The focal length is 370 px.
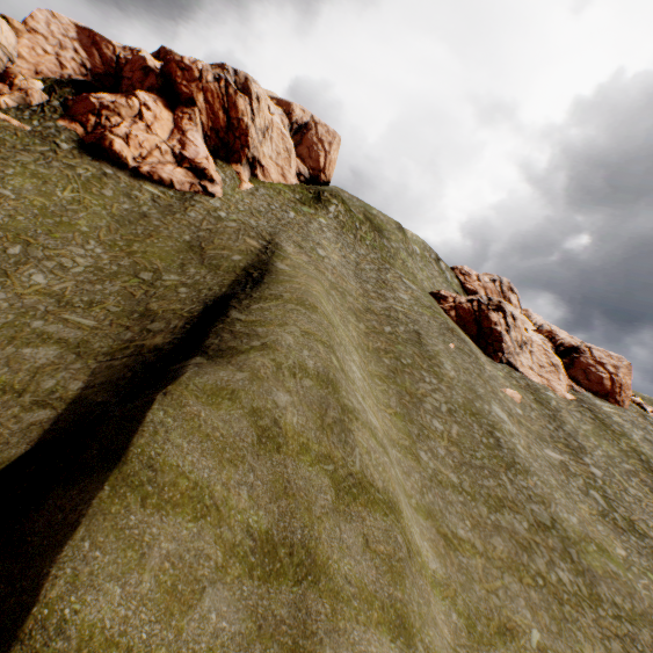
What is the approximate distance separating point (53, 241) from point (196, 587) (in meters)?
24.0

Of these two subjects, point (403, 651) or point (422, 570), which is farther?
point (422, 570)

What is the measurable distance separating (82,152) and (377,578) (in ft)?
128

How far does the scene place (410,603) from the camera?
11.1 meters

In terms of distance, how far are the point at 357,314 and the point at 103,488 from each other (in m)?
24.7

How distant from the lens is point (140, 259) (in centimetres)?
2561

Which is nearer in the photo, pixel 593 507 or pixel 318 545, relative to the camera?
pixel 318 545

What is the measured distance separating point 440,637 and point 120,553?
1017cm

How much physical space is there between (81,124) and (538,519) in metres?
47.9

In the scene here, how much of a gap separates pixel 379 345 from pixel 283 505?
19.2m

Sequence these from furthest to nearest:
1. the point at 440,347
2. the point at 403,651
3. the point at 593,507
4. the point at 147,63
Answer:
the point at 147,63, the point at 440,347, the point at 593,507, the point at 403,651

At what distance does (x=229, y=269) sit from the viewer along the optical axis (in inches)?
1052

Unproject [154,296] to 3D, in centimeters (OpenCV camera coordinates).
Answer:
(-1040, -181, 2245)

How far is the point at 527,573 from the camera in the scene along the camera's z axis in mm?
17131

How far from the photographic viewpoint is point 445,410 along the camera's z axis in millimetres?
25200

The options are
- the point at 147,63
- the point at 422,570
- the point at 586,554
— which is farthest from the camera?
the point at 147,63

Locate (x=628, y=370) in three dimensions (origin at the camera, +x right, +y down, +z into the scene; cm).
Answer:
(3544, 522, 4381)

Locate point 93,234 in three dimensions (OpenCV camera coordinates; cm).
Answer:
(-1628, -638, 2593)

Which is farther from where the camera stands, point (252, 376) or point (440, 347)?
point (440, 347)

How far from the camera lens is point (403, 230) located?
58553mm

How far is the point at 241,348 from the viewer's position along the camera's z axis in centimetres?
1546

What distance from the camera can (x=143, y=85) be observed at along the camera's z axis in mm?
40120

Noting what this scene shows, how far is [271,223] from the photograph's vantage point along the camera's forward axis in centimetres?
3800
